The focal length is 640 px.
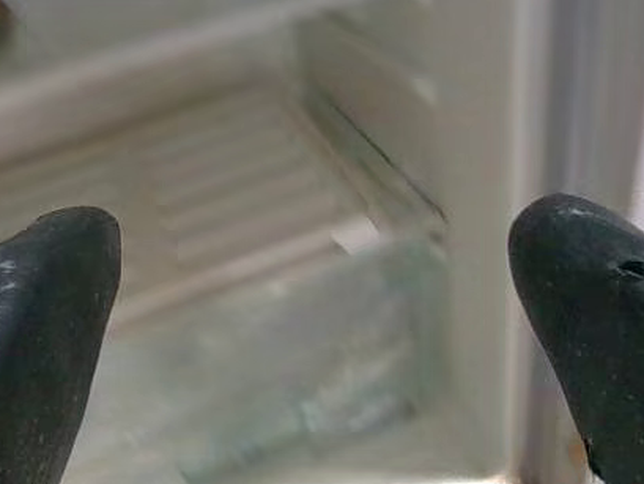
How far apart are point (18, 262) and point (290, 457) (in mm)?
539

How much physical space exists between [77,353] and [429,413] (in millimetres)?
557

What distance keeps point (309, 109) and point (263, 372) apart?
23.8 centimetres

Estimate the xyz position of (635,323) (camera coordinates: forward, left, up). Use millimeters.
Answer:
(72, -34, -9)

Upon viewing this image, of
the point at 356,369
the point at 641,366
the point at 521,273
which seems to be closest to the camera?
the point at 641,366

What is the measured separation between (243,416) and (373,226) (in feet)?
0.646

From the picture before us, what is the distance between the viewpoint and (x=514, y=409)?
1.564 feet

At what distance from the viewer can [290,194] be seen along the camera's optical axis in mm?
481

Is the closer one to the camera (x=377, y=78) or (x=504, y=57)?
(x=504, y=57)

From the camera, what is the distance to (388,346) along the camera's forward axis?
21.01 inches

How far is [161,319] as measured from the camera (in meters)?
0.429

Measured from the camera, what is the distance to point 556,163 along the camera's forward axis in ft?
1.063

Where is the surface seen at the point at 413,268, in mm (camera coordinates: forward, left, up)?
(488, -68, -20)

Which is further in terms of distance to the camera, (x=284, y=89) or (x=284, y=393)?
(x=284, y=89)

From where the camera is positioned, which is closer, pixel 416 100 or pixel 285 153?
pixel 416 100

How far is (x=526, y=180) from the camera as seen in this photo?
35.1cm

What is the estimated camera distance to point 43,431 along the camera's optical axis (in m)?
0.070

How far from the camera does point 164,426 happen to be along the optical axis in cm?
49.5

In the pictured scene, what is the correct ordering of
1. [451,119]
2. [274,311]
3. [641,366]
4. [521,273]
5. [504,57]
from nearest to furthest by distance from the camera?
[641,366], [521,273], [504,57], [451,119], [274,311]

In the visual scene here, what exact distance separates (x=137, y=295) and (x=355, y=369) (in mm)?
201

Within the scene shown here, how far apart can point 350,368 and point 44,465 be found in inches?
18.55

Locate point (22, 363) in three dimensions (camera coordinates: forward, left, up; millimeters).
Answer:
(63, 30, -12)

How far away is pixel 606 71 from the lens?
0.881ft
